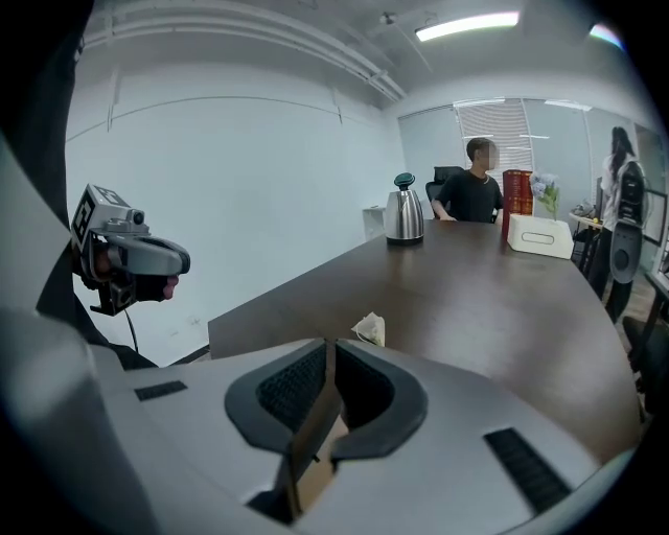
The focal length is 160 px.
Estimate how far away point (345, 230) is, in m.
2.124
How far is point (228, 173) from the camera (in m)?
1.136
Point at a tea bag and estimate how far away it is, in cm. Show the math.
Position in the image: (369, 328)
Edges: (361, 318), (385, 342)
Span in the image = √((385 - 361)² + (342 - 318)²) = 34 px
Physical span ≈ 5.3 cm
Depth = focal length · physical span / span in the image = 160 · 5.3 / 34 = 24.9 cm
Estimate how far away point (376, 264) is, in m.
0.475
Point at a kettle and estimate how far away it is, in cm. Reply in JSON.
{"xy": [405, 217], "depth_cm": 53.9}
